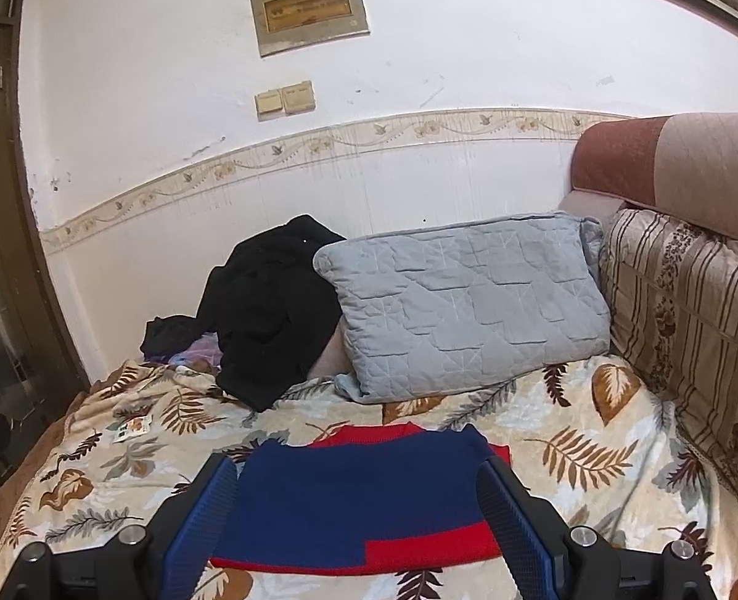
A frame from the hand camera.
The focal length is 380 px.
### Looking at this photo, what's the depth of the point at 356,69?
Roughly 94.3 cm

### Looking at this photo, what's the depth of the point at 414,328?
Roughly 70.8 cm

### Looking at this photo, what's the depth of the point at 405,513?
Roughly 42.2 cm

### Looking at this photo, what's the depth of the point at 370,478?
Roughly 49.5 cm

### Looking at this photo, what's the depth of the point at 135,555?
Roughly 5.6 cm

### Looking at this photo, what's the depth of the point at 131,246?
Roughly 112.7 cm

